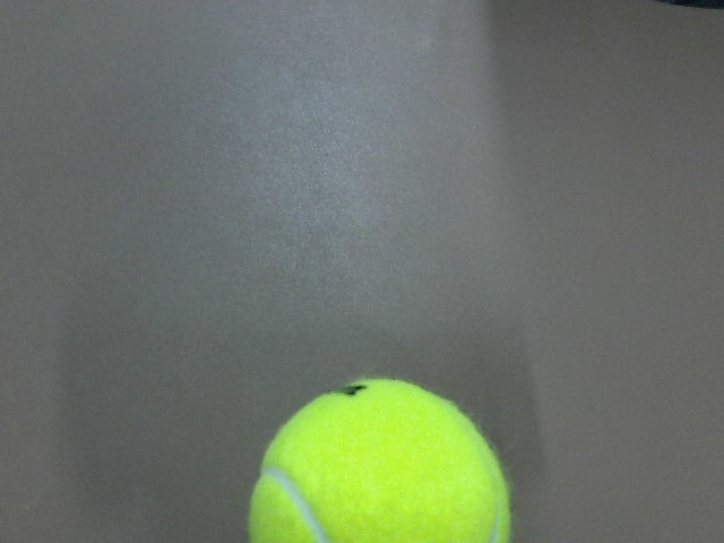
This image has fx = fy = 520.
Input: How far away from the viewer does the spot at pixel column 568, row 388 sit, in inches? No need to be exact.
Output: That's 8in.
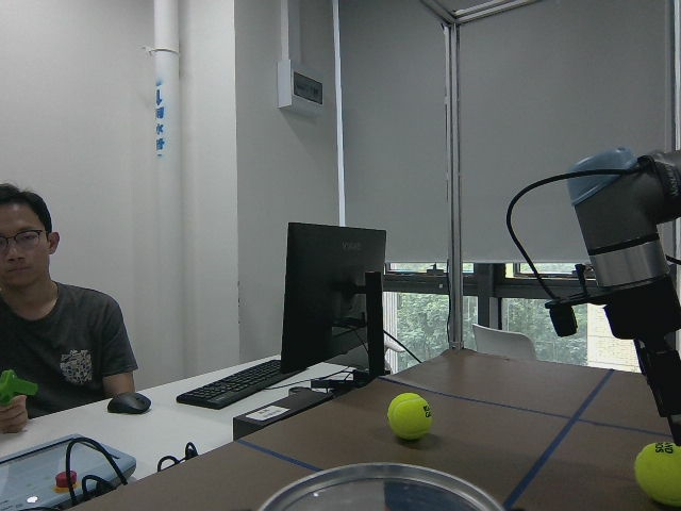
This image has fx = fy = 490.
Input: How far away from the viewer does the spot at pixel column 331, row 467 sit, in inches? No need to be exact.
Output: That's 26in.
